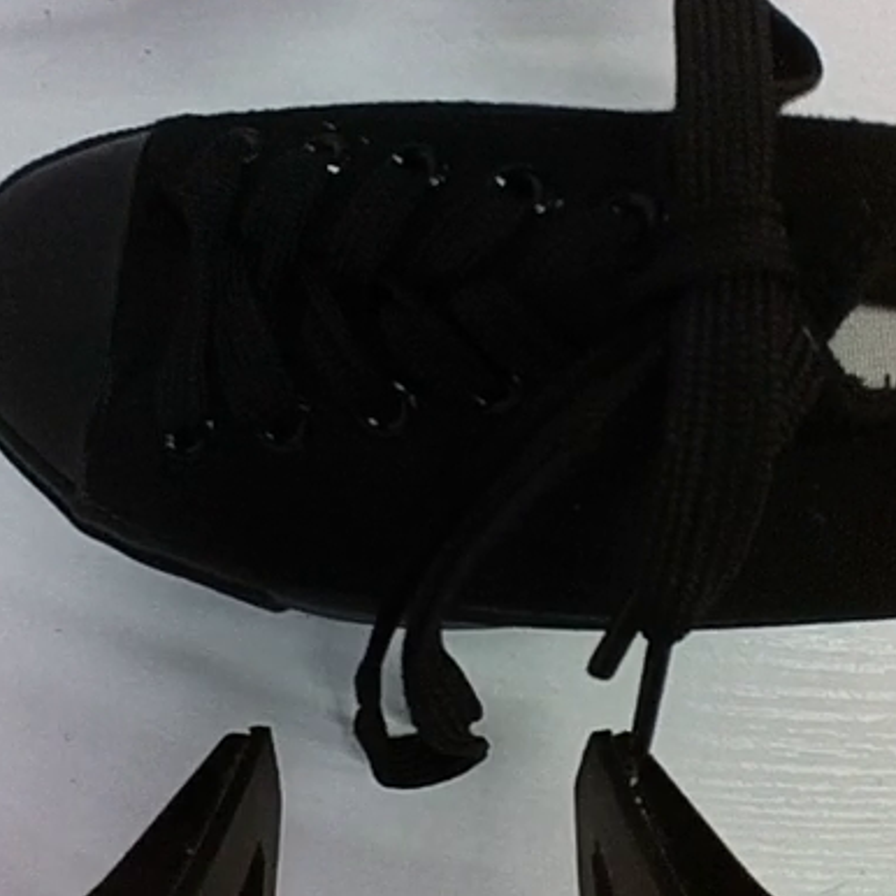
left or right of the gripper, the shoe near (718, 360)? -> right
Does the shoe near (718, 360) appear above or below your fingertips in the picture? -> above
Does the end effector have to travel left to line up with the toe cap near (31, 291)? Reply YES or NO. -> YES
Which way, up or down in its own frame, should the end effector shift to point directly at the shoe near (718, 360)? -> up
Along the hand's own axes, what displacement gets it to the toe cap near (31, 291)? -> left: 7.4 centimetres, up: 4.3 centimetres and forward: 6.0 centimetres
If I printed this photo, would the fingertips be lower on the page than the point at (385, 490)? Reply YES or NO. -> YES
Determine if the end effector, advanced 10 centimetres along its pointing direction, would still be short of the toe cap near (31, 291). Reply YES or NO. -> NO
